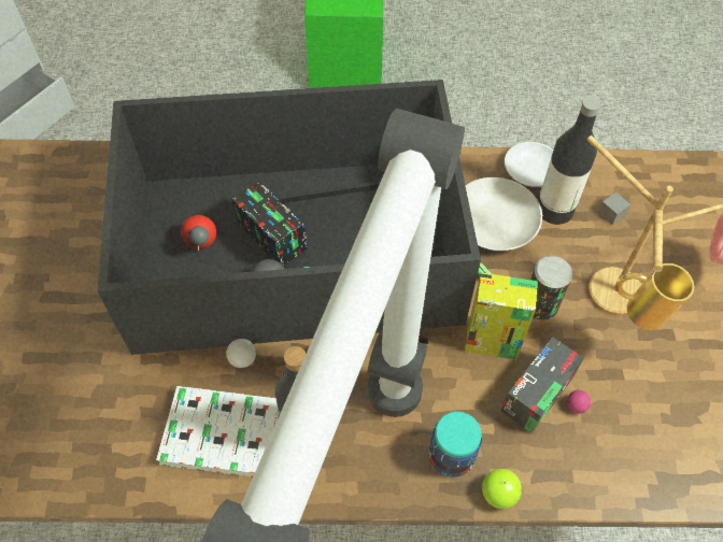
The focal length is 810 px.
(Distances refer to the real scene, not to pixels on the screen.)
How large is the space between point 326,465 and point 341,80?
1.861 m

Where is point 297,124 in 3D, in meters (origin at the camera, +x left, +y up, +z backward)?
(0.122, 0.279, -1.544)

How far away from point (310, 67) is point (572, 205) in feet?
5.076

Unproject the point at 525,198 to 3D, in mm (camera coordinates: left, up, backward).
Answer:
(-325, 144, -1598)

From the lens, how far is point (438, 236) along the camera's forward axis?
1575mm

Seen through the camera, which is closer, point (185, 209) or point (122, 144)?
point (122, 144)

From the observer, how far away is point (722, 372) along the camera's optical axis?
56.09 inches

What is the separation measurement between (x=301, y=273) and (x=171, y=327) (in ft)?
0.865

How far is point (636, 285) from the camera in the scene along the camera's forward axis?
1.504 metres

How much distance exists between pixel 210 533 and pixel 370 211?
350 millimetres

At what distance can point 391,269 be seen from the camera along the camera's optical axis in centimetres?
81.0

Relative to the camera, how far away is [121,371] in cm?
142.5

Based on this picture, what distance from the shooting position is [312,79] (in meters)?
2.901

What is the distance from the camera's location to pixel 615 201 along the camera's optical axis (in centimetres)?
157.7

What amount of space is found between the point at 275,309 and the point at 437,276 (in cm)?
27.4

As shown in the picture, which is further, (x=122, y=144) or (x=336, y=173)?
(x=336, y=173)

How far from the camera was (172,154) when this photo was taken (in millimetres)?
1582

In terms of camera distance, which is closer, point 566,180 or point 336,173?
point 566,180

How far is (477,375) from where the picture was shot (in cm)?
142.1

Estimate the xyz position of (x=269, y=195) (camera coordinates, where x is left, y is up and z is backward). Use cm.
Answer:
(17.0, 14.0, -150.1)

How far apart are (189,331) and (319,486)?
34.2 cm
